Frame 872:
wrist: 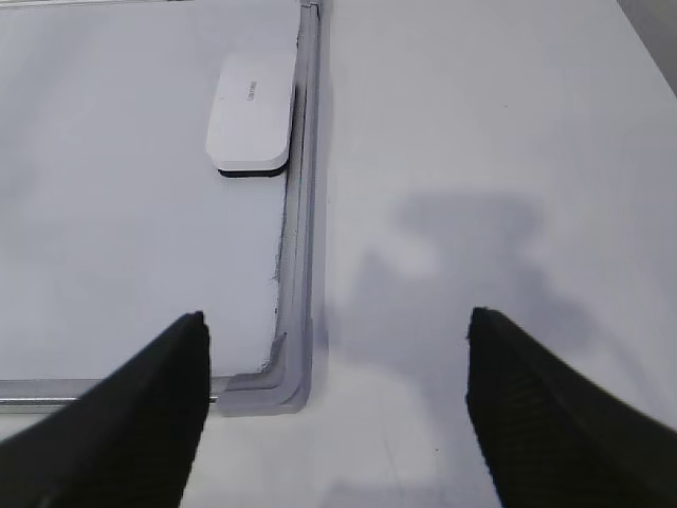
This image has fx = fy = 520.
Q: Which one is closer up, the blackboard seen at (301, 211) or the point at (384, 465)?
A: The point at (384, 465).
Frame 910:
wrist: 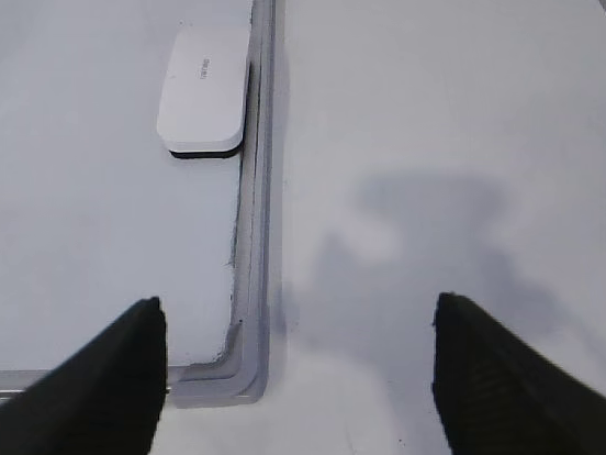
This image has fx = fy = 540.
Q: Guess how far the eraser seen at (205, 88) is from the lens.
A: About 0.401 m.
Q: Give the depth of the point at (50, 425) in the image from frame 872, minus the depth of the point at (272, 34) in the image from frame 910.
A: -0.415 m.
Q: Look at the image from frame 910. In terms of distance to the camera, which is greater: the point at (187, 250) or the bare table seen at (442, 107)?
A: The bare table seen at (442, 107).
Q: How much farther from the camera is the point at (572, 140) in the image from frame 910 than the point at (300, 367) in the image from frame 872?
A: 0.104 m.
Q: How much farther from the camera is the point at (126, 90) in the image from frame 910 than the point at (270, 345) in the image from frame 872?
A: 0.130 m.
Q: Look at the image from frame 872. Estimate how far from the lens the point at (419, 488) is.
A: About 0.278 m.
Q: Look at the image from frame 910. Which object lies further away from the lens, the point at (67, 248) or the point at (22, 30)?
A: The point at (22, 30).
